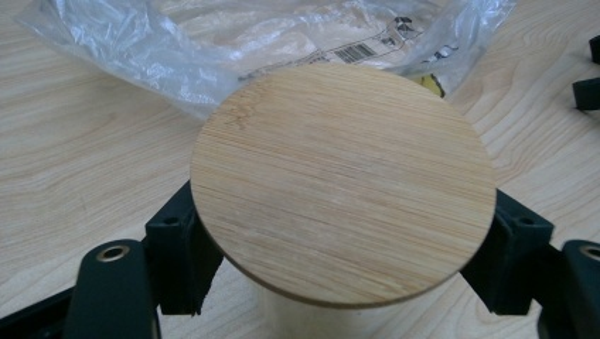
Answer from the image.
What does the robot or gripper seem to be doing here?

Gripping a lidded container

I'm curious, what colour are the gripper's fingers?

The gripper's fingers are black.

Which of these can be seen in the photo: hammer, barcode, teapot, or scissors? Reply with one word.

Barcode

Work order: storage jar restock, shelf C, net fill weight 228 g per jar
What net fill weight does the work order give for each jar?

228 g per jar

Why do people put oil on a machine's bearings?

Oil reduces friction and wear so the parts turn smoothly.

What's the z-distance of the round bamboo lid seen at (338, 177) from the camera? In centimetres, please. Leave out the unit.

6.9

